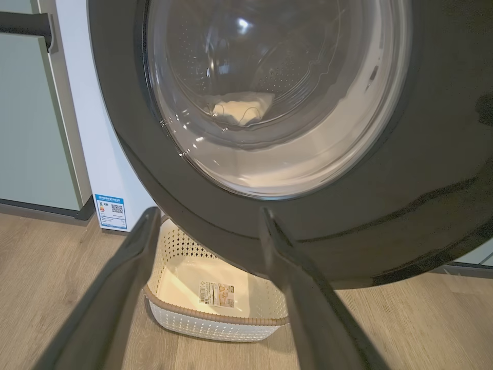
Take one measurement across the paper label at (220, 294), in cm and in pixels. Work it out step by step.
True span: about 7.5 cm
Edge pixels: (199, 292), (233, 296)
Span in the image = sqrt((233 - 199)^2 + (296 - 292)^2) = 34 px
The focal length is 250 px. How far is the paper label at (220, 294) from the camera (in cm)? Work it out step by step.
Depth = focal length * true span / span in the image = 250 * 7.5 / 34 = 55.1 cm
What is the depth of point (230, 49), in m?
0.373
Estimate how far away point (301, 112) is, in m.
0.424
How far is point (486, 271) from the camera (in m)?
0.666
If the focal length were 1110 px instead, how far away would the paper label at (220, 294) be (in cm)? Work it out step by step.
Depth = focal length * true span / span in the image = 1110 * 7.5 / 34 = 244.9 cm
